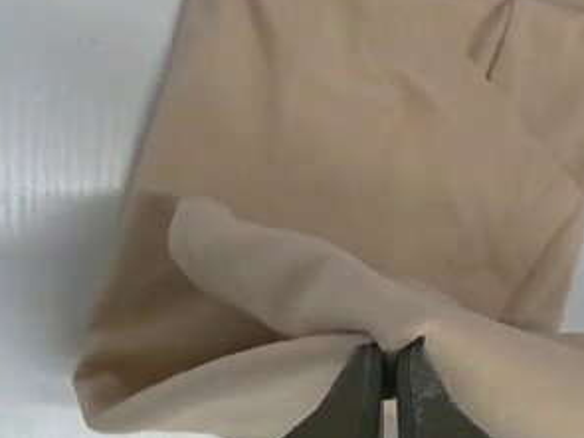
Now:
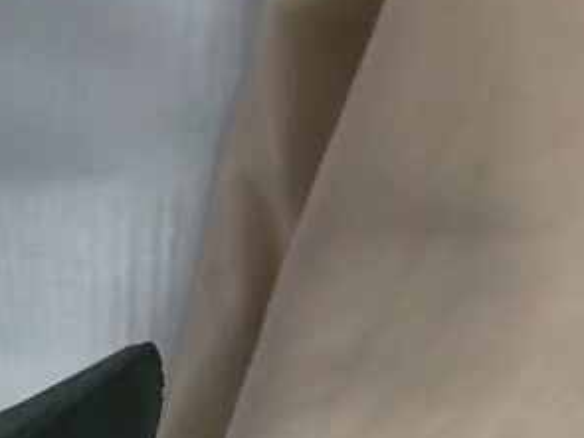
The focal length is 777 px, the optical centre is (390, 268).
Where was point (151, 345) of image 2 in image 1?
on the gripper
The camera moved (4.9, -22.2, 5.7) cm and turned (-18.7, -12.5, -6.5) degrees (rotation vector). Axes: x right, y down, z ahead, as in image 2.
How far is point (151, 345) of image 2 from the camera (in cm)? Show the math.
In image 1: it moves with the camera, so can't triangulate
Depth by eye ≈ 14.6 cm
